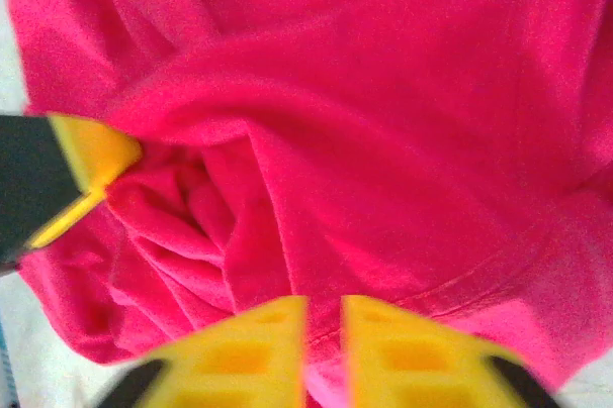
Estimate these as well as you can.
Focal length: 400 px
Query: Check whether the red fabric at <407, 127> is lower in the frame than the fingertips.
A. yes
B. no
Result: B
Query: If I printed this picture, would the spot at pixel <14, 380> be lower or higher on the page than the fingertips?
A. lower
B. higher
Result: A
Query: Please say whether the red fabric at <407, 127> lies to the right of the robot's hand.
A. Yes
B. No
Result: A
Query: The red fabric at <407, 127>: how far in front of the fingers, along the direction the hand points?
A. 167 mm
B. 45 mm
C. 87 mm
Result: C
